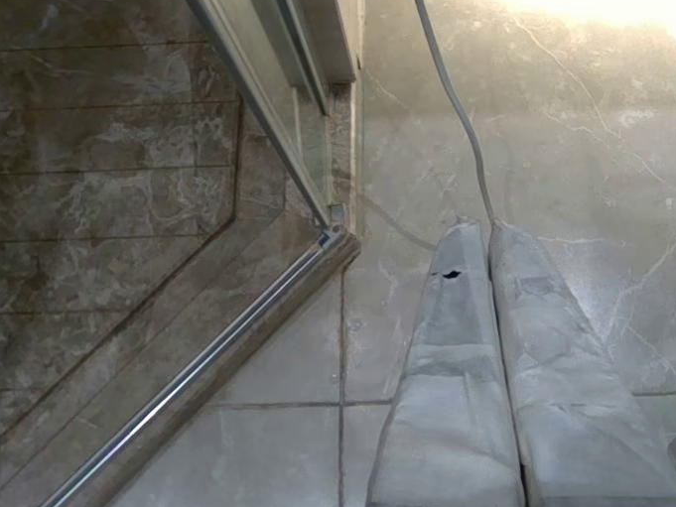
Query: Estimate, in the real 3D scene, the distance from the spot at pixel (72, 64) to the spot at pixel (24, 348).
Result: 12.8 inches.
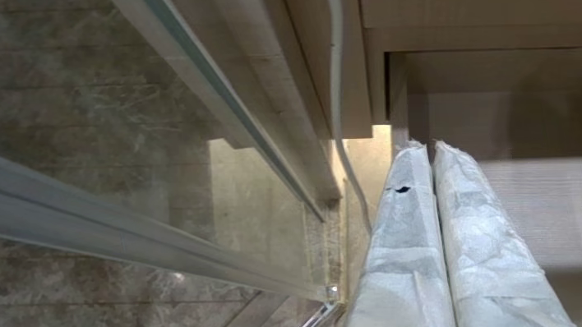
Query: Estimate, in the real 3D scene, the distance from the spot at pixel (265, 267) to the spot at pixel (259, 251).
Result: 0.6 inches.
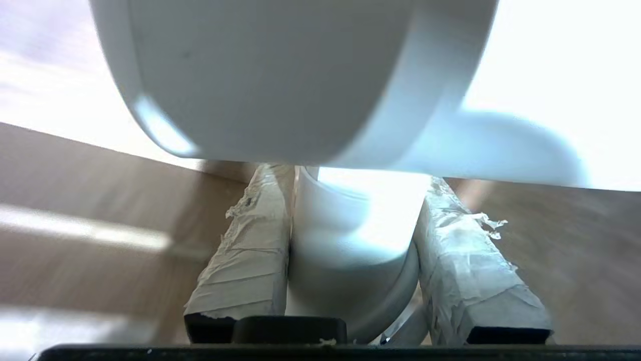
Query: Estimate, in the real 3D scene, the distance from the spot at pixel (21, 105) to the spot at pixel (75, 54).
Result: 2.8 inches.
